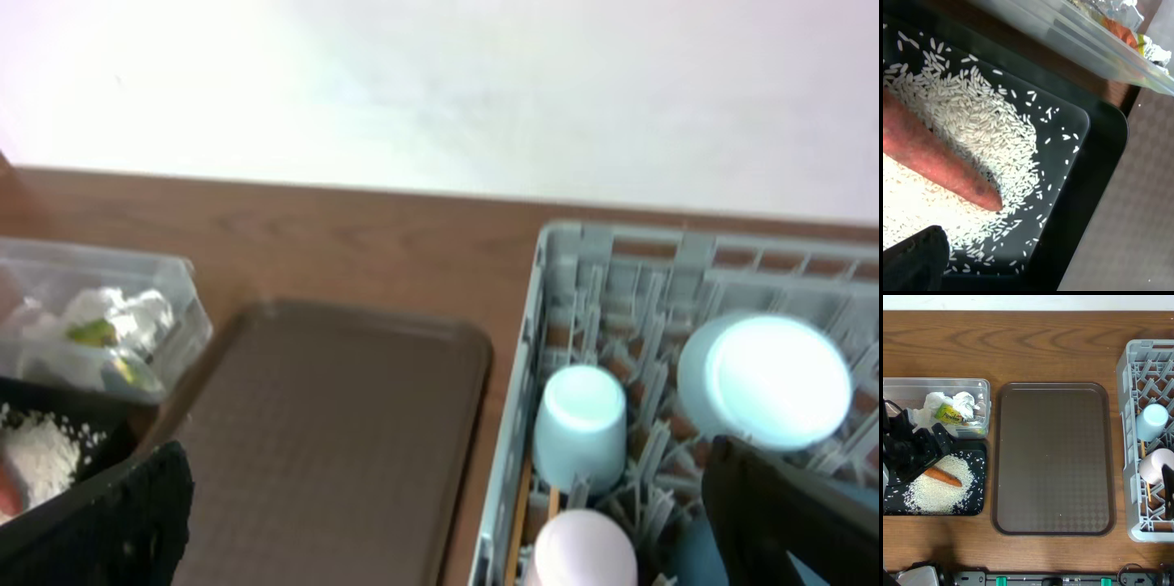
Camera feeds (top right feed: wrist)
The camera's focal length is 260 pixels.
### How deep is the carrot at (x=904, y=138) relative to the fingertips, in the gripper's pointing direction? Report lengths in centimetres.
5.9 centimetres

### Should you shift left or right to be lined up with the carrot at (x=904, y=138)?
left

